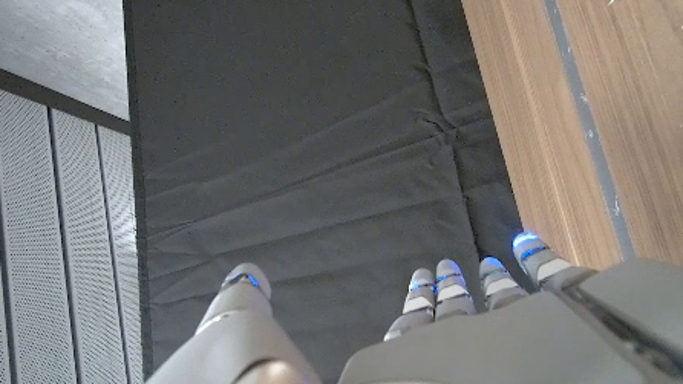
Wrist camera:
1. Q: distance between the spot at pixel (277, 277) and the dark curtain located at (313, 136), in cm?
~28.7 cm
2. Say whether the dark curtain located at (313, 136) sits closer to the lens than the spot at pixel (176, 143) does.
yes
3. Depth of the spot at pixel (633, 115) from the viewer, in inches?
It's roughly 7.3 in from the lens.
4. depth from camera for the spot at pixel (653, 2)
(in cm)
15.9 cm, roughly.
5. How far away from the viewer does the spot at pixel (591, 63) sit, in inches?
That's 8.6 in.
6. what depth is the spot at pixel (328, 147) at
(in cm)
Approximately 72.5 cm.
